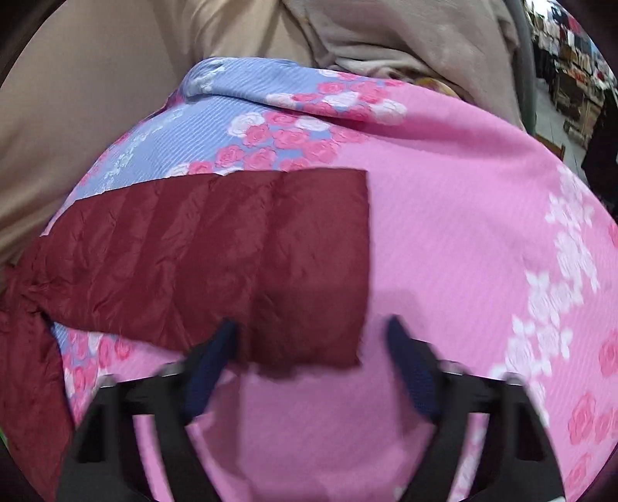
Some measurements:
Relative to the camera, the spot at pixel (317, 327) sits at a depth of 4.2 in.
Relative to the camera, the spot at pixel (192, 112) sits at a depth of 9.9 in.
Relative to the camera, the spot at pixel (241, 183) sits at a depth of 6.0 in.
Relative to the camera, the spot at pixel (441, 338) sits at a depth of 3.9 in.
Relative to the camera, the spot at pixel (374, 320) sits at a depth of 4.5 in.
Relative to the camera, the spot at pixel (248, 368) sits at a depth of 4.3 in.
